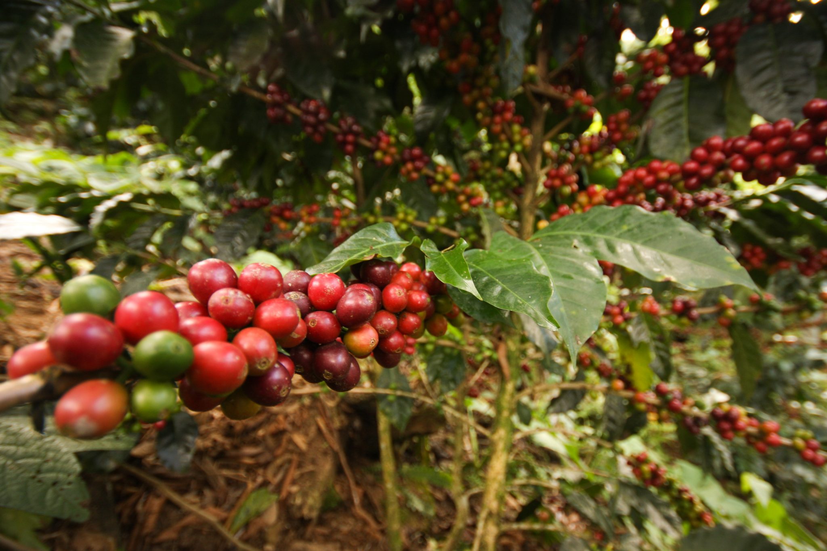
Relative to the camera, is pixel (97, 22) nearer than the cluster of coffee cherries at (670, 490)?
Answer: yes
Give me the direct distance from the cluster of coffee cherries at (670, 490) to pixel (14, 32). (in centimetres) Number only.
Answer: 94.9
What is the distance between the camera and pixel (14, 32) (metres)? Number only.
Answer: 0.437
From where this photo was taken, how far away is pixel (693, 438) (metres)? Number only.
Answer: 0.563
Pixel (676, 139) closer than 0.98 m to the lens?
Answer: yes
